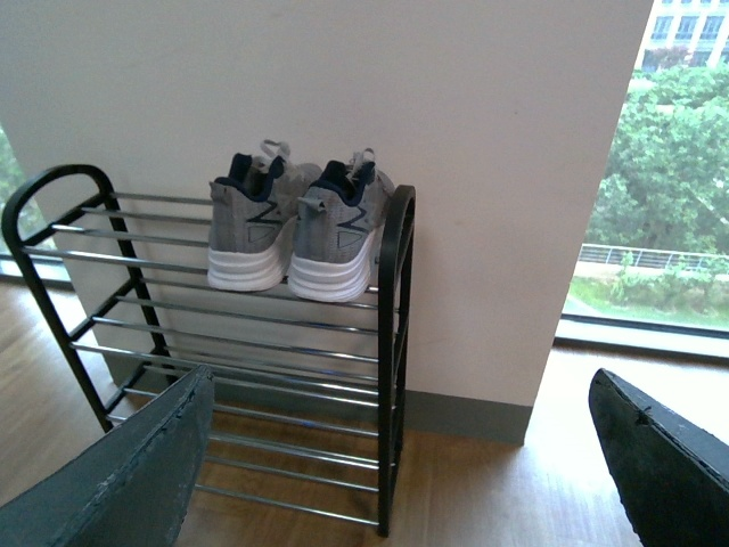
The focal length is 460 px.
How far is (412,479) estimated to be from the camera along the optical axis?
847mm

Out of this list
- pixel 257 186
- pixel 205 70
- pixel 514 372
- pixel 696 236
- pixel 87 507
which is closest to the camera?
pixel 87 507

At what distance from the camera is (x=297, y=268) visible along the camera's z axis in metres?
0.462

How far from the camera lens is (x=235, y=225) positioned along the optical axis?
435 millimetres

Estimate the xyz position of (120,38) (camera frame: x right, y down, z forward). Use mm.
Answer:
(-299, -294, 549)

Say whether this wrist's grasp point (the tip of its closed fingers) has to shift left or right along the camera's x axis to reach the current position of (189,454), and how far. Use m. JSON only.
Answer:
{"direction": "left", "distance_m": 0.041}

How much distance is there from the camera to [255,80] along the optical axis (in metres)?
0.548

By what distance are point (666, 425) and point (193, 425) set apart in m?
0.087

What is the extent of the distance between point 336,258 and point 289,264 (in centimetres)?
6.1

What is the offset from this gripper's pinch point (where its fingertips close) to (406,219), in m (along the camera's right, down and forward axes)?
(0.036, -0.086, 0.383)

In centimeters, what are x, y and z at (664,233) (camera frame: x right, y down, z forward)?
(65.4, -10.0, 98.1)

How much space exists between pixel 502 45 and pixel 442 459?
0.723 meters

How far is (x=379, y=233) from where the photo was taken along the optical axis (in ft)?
1.555

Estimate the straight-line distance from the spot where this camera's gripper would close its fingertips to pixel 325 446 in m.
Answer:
0.871

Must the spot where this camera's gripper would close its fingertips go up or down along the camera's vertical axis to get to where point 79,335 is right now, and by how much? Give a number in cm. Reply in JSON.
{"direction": "down", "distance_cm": 6.2}

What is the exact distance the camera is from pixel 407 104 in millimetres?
532

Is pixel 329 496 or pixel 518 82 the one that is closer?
pixel 518 82

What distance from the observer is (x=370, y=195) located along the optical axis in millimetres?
442

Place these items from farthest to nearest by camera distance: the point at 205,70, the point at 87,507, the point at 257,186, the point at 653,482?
the point at 205,70, the point at 257,186, the point at 653,482, the point at 87,507

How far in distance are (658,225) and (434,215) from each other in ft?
2.154

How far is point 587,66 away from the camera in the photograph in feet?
1.582

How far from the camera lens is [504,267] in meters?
0.637

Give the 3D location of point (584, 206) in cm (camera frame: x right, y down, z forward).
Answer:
(27.8, -9.1, 57.0)

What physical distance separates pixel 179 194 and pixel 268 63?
0.786 ft

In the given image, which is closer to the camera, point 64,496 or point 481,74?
point 64,496

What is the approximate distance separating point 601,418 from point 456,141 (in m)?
0.497

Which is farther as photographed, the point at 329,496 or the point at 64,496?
the point at 329,496
